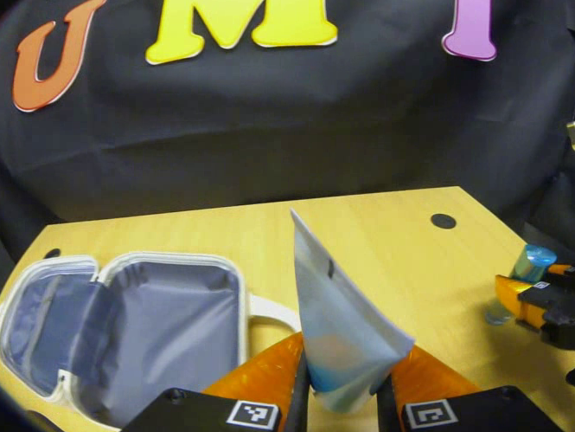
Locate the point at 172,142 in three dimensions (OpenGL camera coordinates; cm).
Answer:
(-22.2, 15.2, -47.4)

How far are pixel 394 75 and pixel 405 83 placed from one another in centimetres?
2.9

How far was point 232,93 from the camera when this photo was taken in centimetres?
43.7

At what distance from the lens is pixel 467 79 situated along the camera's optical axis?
0.421 m

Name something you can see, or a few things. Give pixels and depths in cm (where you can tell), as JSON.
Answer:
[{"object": "small white suitcase", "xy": [143, 332], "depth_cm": 29.7}, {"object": "pale blue-white tube", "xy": [337, 315]}, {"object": "wooden table", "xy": [385, 246], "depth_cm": 42.8}]

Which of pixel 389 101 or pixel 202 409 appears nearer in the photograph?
pixel 202 409

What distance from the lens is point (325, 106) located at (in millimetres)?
461

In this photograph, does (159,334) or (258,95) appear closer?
(159,334)

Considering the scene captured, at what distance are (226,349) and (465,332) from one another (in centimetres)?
28.9

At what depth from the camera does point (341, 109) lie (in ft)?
1.527

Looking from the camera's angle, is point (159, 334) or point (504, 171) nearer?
point (159, 334)

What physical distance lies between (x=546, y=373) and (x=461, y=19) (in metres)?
0.705

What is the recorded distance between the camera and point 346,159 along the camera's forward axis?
0.525 meters

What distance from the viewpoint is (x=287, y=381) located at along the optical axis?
0.092m

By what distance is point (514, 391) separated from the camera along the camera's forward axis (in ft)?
0.159

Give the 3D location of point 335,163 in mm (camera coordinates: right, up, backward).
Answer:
(93, 118, -529)

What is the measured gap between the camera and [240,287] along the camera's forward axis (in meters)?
0.298

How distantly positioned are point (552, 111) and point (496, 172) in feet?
0.849
